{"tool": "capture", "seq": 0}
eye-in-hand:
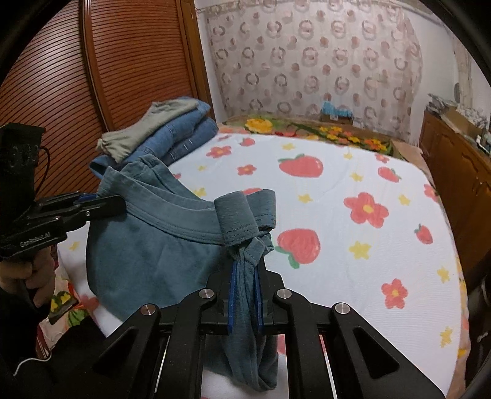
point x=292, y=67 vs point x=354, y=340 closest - Point x=354, y=340.
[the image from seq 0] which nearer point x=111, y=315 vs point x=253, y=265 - Point x=253, y=265.
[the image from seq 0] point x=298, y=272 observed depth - 0.17 meters.
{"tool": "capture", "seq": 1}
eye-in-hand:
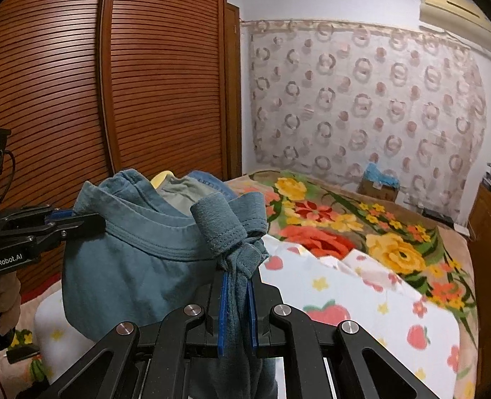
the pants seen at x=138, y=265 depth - 0.16 meters.
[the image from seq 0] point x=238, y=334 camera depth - 0.09 meters.
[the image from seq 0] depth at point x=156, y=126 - 0.33 meters.
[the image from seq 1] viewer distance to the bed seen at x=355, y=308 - 0.29 meters.
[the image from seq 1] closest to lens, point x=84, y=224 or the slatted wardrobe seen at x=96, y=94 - Point x=84, y=224.
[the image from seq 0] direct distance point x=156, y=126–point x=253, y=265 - 0.35 meters.
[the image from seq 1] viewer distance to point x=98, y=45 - 0.50 meters.
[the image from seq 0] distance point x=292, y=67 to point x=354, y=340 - 2.00 meters.
